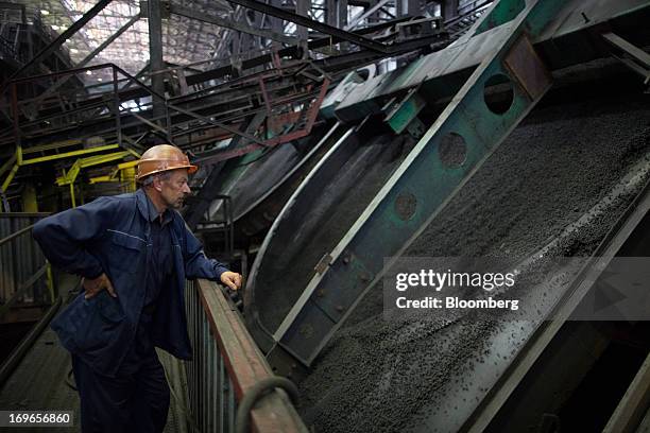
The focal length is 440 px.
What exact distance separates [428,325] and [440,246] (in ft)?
2.53

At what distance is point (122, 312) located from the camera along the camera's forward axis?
1853 mm

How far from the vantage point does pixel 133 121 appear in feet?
18.9

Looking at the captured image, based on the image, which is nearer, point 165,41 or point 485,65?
point 485,65

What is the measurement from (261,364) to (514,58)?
2.67 m

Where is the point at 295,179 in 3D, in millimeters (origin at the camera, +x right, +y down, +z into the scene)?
(-406, -509, 6125)

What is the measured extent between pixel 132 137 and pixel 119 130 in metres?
0.65

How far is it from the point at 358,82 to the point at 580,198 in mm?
4042

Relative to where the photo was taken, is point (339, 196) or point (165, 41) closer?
point (339, 196)

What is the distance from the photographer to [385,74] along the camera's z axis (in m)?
5.41

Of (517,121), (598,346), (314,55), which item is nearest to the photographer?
(598,346)

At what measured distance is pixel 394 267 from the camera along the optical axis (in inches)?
135

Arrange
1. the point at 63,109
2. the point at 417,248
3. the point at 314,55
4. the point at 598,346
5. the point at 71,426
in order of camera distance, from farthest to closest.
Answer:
the point at 314,55 → the point at 63,109 → the point at 417,248 → the point at 71,426 → the point at 598,346

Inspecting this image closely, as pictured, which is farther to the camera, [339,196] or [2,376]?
[339,196]

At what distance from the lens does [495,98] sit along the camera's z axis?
3.81 metres

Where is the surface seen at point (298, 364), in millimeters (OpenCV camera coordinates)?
(-172, 979, 2914)

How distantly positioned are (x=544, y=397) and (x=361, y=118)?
394 centimetres

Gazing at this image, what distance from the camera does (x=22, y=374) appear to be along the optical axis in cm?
318

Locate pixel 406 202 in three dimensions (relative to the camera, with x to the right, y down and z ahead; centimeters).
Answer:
(52, -9, 283)

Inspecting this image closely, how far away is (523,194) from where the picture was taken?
126 inches

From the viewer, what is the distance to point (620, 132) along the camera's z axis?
284 centimetres

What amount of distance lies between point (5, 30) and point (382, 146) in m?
12.9

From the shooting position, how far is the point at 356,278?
2.83 metres
